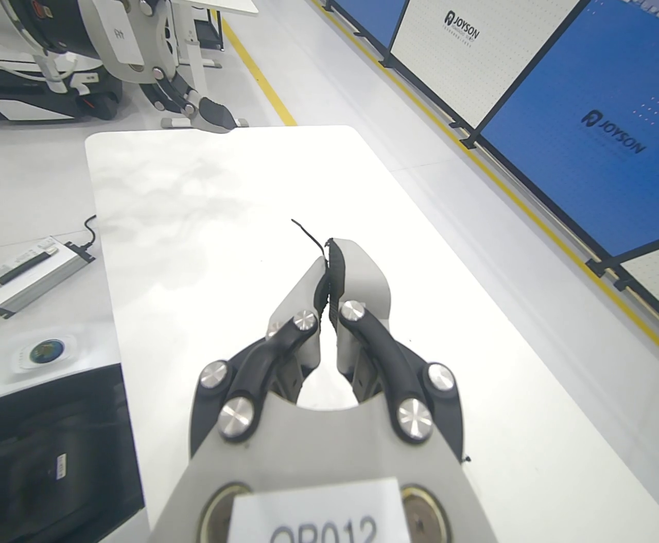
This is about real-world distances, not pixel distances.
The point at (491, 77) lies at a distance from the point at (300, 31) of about 1.96 m.
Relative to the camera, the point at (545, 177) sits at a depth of 1.78 m.
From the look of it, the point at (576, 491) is 0.33 m from the camera.
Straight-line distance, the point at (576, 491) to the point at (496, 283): 1.26 m.
